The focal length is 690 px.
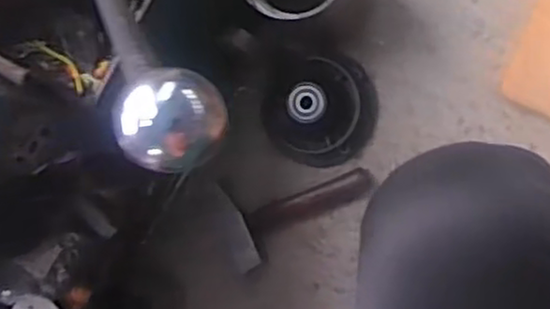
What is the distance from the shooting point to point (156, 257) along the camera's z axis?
921 millimetres

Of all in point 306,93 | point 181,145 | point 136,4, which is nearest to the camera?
point 181,145

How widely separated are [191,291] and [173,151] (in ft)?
2.424

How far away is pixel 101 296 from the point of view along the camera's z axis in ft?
2.990

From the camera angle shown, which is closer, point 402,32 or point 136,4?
point 136,4

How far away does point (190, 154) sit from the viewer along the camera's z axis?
0.199m

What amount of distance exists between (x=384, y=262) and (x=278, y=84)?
1.618 feet

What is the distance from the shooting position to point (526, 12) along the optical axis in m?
0.806

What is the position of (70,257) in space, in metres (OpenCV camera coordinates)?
(-0.252, 0.128, 0.900)

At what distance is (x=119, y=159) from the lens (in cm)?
88.7

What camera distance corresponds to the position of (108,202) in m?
0.905

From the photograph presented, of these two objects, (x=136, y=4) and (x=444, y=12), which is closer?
(x=136, y=4)

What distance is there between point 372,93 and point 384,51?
55 mm

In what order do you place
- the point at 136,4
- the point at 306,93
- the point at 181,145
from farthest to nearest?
the point at 306,93, the point at 136,4, the point at 181,145

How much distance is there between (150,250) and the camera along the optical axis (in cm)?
92.5

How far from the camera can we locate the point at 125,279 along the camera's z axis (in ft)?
3.012

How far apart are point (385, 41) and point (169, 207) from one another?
1.165 feet

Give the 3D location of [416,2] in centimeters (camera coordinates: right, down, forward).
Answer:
(17.5, -18.9, 84.0)

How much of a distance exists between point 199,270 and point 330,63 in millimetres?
315

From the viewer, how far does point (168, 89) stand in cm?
19.6

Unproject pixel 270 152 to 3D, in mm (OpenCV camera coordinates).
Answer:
(-5, -3, 885)

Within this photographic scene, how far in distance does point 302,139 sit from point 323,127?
3.1 cm

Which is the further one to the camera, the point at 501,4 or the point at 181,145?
the point at 501,4
